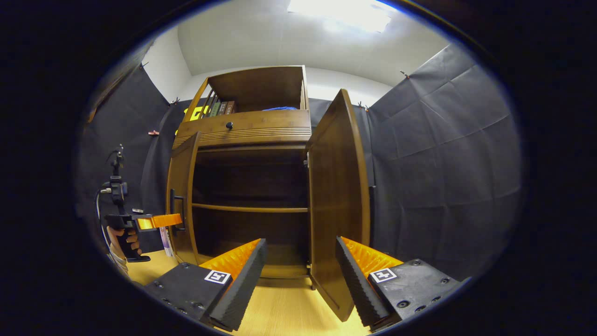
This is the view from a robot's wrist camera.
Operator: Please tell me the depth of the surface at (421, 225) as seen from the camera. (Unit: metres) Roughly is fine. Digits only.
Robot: 0.60
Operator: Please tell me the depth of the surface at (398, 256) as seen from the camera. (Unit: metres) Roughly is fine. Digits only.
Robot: 0.69
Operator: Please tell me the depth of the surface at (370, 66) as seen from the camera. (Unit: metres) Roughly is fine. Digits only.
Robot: 1.67
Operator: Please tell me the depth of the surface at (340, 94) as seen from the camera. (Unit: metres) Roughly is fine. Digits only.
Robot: 0.22
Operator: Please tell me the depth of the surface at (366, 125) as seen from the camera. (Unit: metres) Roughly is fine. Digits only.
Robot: 1.26
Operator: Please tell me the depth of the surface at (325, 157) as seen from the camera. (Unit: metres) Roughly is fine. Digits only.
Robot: 0.31
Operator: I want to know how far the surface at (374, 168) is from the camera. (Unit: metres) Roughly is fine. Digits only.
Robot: 1.14
